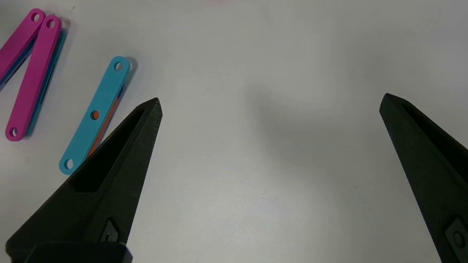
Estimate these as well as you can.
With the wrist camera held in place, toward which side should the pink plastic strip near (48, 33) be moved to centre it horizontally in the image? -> right
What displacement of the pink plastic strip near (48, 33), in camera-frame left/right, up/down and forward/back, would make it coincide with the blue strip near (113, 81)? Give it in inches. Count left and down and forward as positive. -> [-2.9, 1.9, -0.7]
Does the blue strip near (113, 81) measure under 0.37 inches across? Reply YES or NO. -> NO
